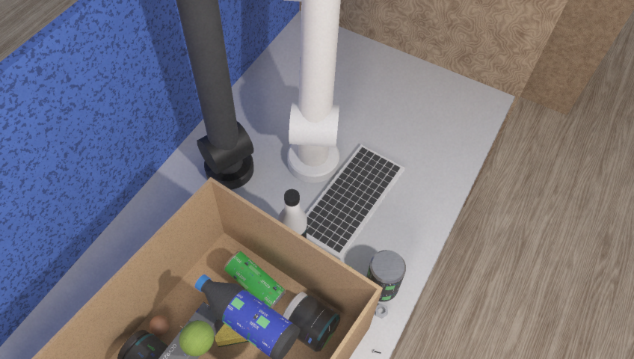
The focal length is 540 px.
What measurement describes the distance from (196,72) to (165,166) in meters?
0.397

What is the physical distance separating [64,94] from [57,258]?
1.241ft

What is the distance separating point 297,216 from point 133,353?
0.403 metres

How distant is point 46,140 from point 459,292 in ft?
4.490

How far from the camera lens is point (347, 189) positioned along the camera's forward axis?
130.8 cm

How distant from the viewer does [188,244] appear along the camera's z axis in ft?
3.691

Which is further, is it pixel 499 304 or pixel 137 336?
pixel 499 304

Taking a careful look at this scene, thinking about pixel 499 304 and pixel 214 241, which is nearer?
pixel 214 241

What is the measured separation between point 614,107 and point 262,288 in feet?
6.227

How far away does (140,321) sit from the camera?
3.676ft

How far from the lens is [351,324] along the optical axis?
3.730ft

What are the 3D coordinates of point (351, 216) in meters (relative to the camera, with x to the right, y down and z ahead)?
(0.082, 0.087, 1.266)

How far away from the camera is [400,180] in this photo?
1343mm

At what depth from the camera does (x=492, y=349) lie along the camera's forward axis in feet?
5.647

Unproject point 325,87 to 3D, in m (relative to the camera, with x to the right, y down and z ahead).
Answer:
(0.018, -0.193, 1.140)

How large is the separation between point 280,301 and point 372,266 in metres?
0.219

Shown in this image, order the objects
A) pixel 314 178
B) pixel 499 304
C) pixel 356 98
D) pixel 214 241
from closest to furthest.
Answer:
pixel 214 241, pixel 314 178, pixel 356 98, pixel 499 304

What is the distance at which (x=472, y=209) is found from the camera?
2.006 meters

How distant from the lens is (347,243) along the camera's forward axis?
1228 mm

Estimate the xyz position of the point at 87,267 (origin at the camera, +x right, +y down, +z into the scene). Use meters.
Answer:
(-0.507, 0.194, 1.195)

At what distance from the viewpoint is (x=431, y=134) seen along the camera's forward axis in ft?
4.680

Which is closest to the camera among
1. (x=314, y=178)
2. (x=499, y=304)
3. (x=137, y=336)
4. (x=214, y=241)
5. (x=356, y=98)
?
(x=137, y=336)
